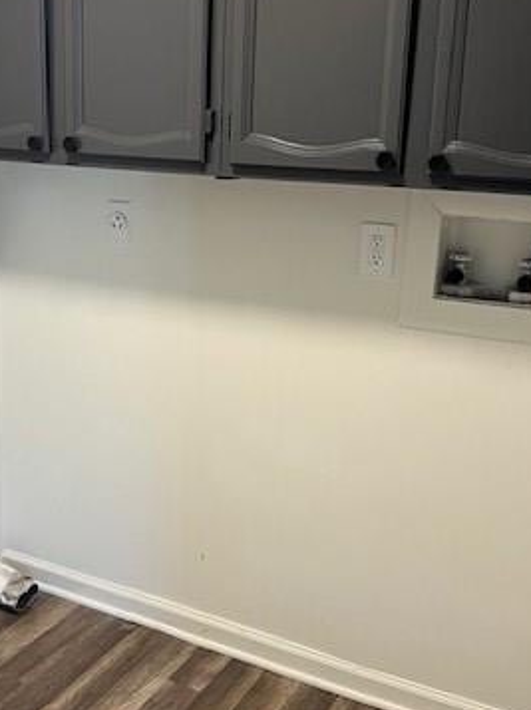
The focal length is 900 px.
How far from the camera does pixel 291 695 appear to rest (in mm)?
2563

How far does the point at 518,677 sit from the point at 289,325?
1067mm

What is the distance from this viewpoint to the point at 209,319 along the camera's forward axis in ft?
8.20

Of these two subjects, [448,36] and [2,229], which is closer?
[448,36]

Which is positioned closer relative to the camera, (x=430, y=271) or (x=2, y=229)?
(x=430, y=271)

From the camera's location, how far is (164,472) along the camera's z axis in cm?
269

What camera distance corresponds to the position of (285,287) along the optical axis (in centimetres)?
238

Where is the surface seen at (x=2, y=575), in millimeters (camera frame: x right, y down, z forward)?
(-830, 696, 2834)

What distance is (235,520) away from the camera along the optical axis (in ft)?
8.60

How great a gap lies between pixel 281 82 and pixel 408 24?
29cm

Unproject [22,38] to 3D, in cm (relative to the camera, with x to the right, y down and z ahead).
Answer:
(-60, -79, 219)

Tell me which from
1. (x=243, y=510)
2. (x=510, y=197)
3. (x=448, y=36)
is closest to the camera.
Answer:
(x=448, y=36)

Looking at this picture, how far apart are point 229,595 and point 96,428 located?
64 cm

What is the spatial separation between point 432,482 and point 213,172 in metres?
0.96

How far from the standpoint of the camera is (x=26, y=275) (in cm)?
275

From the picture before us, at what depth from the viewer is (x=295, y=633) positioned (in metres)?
2.62

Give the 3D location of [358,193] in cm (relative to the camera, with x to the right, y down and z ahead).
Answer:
(23, -40, 224)

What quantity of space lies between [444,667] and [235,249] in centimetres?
124

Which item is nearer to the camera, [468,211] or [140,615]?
[468,211]

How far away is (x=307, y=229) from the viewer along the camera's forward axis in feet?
7.61

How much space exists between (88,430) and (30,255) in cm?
57

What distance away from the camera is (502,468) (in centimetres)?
226

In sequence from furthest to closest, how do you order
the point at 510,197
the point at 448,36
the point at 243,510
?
the point at 243,510 > the point at 510,197 > the point at 448,36
